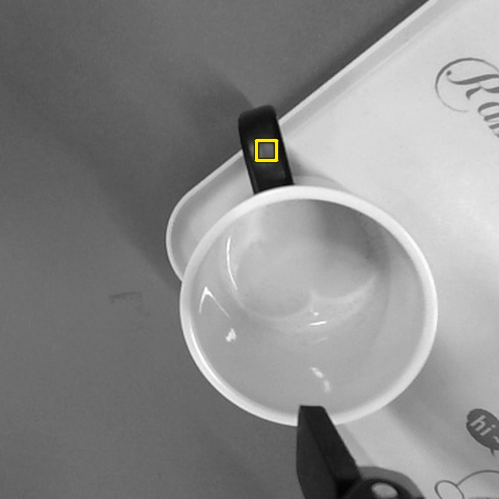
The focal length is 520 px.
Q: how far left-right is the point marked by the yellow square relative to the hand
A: right by 4.4 cm
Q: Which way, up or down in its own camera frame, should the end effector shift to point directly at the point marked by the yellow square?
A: up
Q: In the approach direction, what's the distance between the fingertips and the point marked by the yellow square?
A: 4.3 cm
